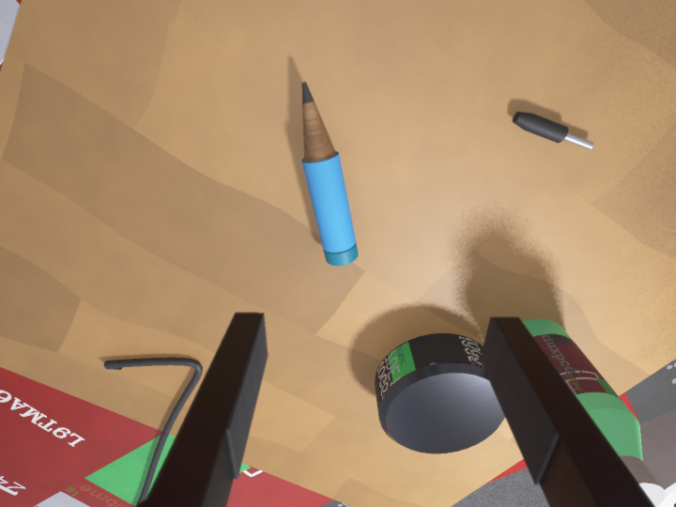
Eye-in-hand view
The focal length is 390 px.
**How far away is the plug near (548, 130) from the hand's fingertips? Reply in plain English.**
I'd put it at 15.0 centimeters.

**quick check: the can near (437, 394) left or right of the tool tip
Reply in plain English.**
Right, judging by the image.

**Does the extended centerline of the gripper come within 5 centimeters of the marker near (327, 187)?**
yes

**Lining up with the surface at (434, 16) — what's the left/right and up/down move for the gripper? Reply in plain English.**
It needs 3.1 centimeters to the right and 8.1 centimeters up.

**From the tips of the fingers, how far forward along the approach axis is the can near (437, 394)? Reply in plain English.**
8.9 centimeters.

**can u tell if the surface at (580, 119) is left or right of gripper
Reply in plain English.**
Easy: right.

